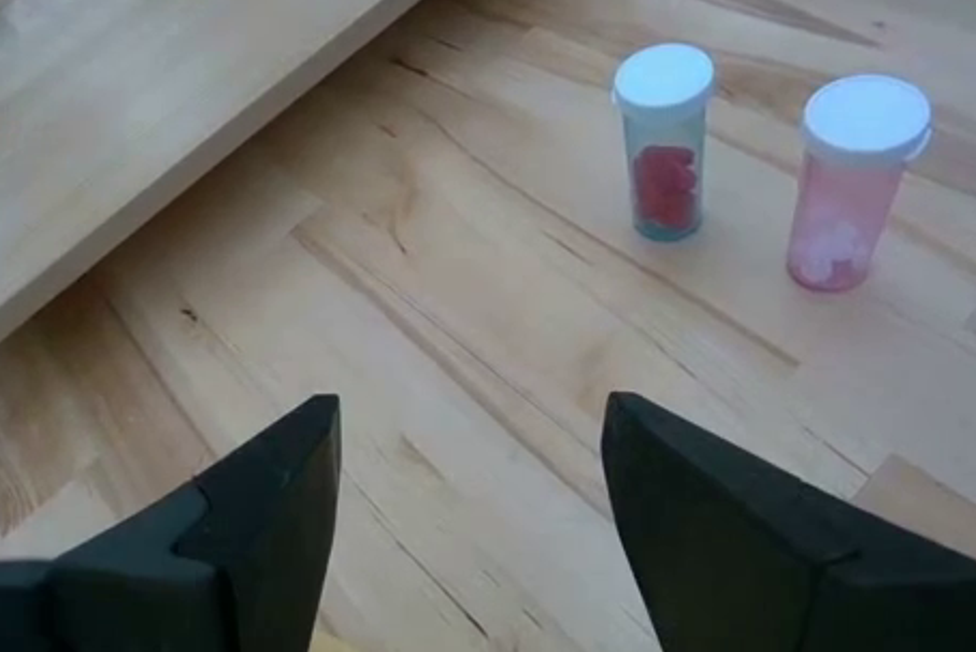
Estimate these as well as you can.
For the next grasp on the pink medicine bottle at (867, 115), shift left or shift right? Right.
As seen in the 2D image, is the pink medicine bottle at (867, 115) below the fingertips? Nope.
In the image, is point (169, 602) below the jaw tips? Yep.
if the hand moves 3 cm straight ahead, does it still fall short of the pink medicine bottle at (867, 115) Yep.
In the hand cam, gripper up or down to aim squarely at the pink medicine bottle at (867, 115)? Up.
